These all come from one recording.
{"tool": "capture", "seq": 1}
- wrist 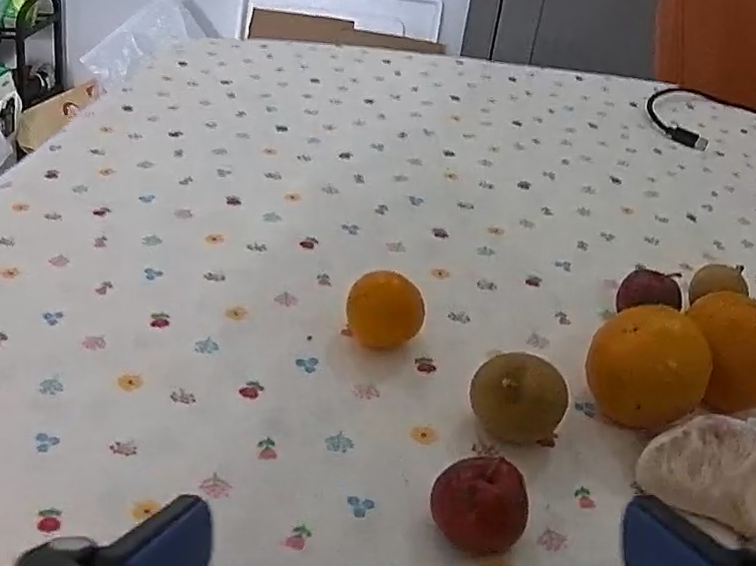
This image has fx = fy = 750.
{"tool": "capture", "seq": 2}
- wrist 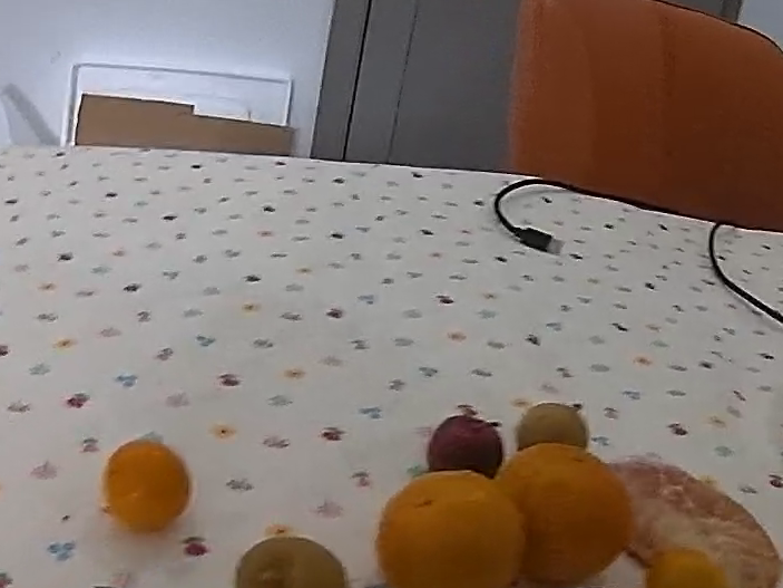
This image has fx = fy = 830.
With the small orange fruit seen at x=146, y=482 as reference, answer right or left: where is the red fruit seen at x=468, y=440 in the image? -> Right
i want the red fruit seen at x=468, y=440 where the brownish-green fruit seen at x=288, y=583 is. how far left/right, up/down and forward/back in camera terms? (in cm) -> Left by 5.2 centimeters, down by 3.1 centimeters, back by 6.8 centimeters
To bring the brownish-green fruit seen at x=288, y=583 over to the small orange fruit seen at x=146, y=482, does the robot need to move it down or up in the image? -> Up
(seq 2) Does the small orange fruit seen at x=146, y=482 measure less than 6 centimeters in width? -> Yes
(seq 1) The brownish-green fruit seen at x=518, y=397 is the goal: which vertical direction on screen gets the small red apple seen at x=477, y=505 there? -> Up
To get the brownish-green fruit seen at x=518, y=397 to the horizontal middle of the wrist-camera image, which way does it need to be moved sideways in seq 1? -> Left
